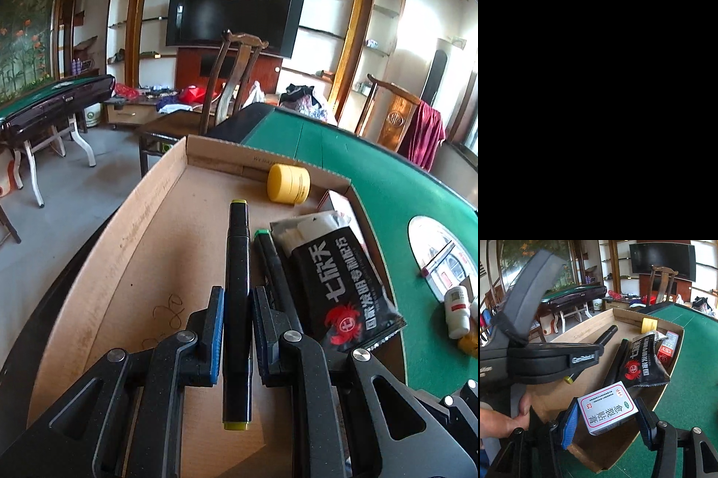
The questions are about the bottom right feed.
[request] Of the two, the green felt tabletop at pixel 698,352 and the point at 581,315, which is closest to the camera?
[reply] green felt tabletop at pixel 698,352
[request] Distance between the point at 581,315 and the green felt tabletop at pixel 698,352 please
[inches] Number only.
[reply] 105.4
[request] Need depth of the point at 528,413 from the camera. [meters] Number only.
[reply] 0.094
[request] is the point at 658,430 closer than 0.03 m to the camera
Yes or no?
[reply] no
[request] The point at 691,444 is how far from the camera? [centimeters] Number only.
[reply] 4.6
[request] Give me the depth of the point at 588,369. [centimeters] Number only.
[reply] 20.3
